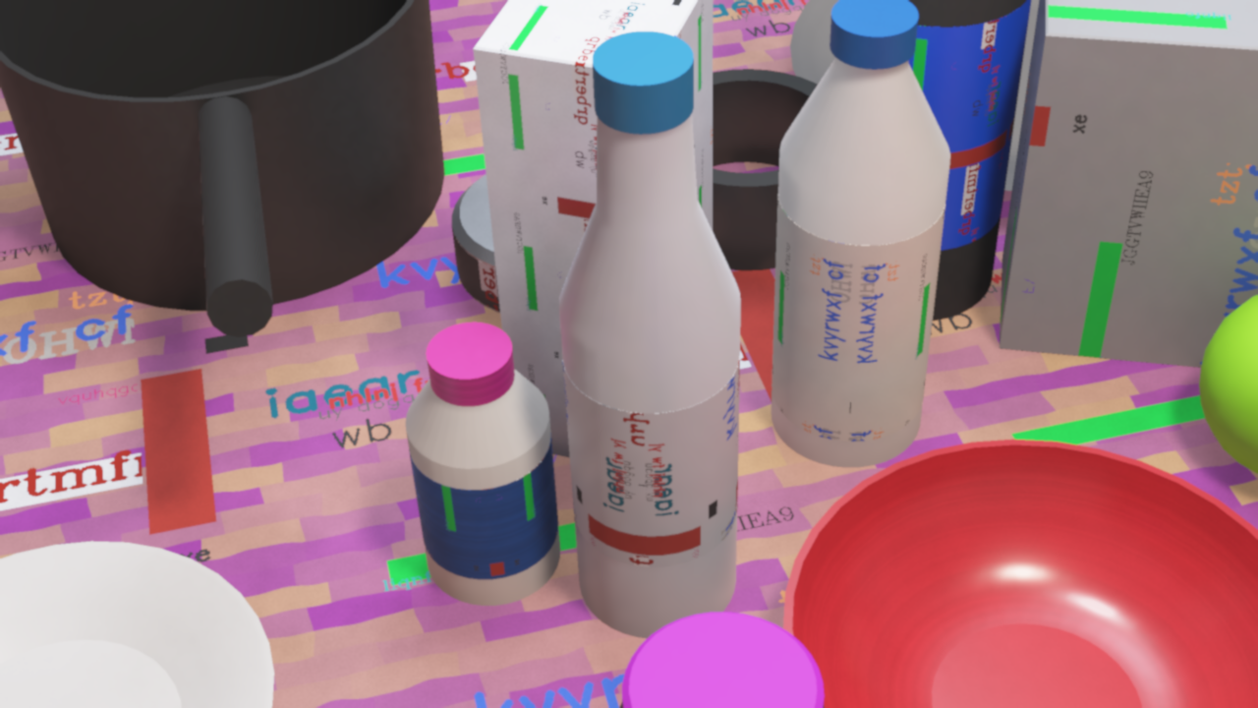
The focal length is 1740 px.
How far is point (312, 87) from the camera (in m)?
0.73
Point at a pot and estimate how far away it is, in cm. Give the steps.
Pixel: (306, 129)
Endpoints: (28, 168), (443, 168)
Size in the image = 443 - 28 = 415 px
True size ~ 18.9 cm
Distance = focal length * true size / size in the image = 1740 * 18.9 / 415 = 79.2 cm
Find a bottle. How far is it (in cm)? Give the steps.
Pixel: (858, 246)
Endpoints: (776, 230), (940, 236)
Size in the image = sqrt((940 - 776)**2 + (236 - 230)**2) = 164 px
True size ~ 6.1 cm
Distance = focal length * true size / size in the image = 1740 * 6.1 / 164 = 64.7 cm
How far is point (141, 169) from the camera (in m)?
0.74
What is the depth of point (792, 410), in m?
0.70
